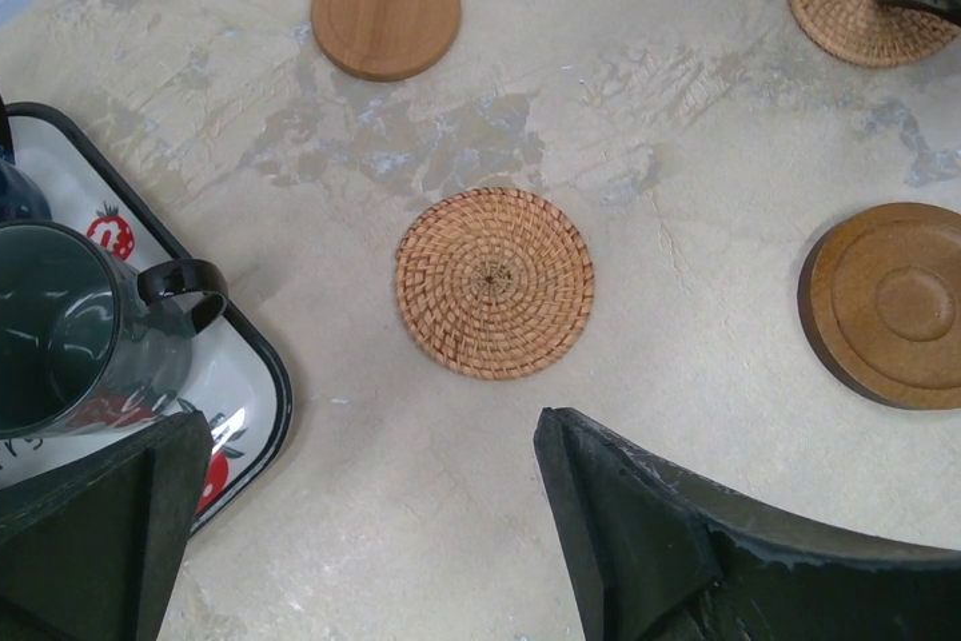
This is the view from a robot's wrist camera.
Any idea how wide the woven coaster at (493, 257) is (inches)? From the image, the width of the woven coaster at (493, 257) is estimated at 4.2 inches.
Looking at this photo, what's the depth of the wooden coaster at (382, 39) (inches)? Measured from the camera, the wooden coaster at (382, 39) is 13.4 inches away.
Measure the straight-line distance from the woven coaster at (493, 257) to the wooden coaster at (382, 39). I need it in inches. Going straight from the woven coaster at (493, 257) to the wooden coaster at (382, 39) covers 5.9 inches.
